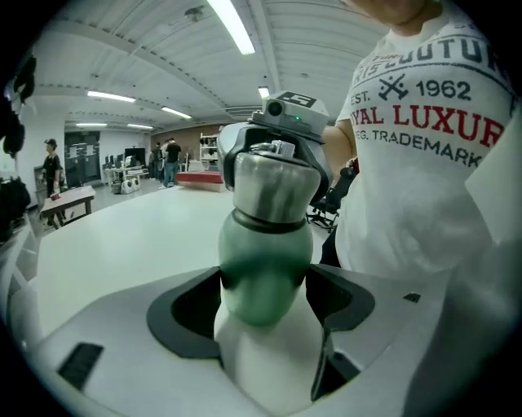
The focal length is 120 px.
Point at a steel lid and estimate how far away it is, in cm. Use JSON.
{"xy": [273, 183], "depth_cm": 6.7}
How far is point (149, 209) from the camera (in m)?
0.286
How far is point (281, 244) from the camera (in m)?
0.077
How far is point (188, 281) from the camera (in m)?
0.069
